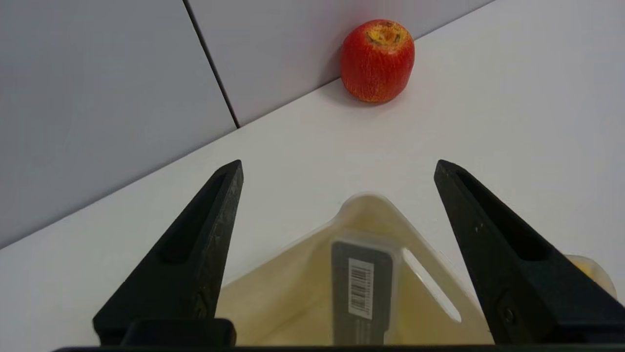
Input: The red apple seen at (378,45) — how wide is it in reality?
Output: 7.3 centimeters
